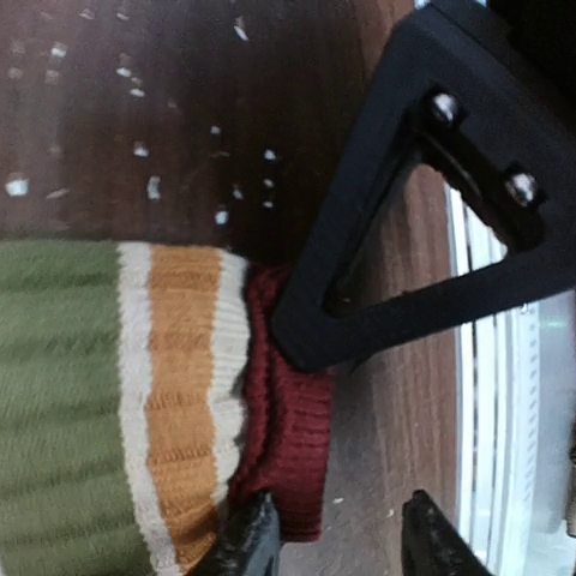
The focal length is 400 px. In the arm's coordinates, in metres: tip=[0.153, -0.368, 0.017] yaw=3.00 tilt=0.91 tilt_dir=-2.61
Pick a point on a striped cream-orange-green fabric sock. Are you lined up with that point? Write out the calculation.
Striped cream-orange-green fabric sock: at (94, 357)
Spot straight below the gripper: (330, 505)
Gap right in the picture ≈ -0.055 m
Gap up in the picture ≈ 0.039 m
Picture right, in the arm's axes = (cos(yaw), sin(yaw)) = (cos(3.00), sin(3.00)) = (-0.990, 0.141)
Picture up, in the arm's axes = (-sin(yaw), cos(yaw)) = (-0.141, -0.990)
Move = gap right × picture right + gap up × picture up = -0.055 × (-0.990, 0.141) + 0.039 × (-0.141, -0.990) = (0.049, -0.046) m
Target = tip + move = (0.153, -0.368) + (0.049, -0.046) = (0.202, -0.414) m
Distance to move = √(0.049² + (-0.046)²) = 0.067 m
Lined up (within 0.02 m)? 0.067 ≥ 0.02, so no
